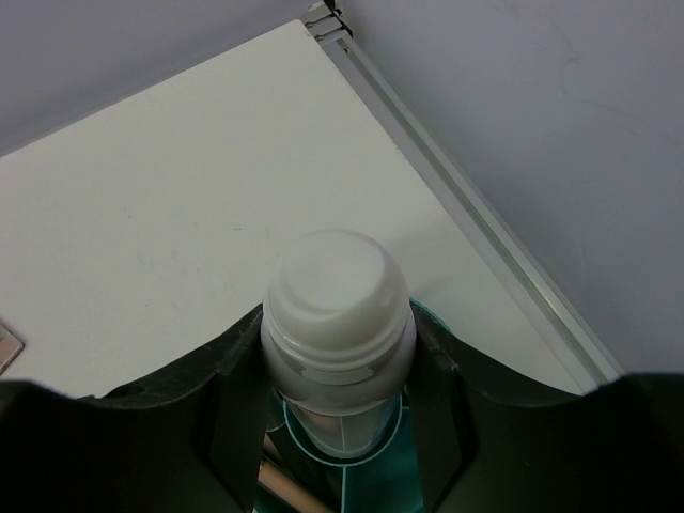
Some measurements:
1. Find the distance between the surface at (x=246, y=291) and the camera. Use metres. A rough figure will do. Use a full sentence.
Measured from the camera, the surface at (x=246, y=291) is 0.38 metres away.
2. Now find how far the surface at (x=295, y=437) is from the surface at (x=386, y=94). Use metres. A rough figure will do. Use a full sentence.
The distance from the surface at (x=386, y=94) to the surface at (x=295, y=437) is 0.39 metres.
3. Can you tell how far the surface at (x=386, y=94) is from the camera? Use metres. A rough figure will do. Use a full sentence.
The range from the camera to the surface at (x=386, y=94) is 0.48 metres.
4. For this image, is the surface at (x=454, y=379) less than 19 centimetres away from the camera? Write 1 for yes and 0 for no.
1
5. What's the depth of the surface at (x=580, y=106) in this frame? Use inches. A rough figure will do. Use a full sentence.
The camera sees the surface at (x=580, y=106) at a depth of 11 inches.
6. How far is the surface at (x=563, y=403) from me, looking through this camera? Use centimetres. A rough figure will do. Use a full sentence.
The surface at (x=563, y=403) sits 4 centimetres from the camera.
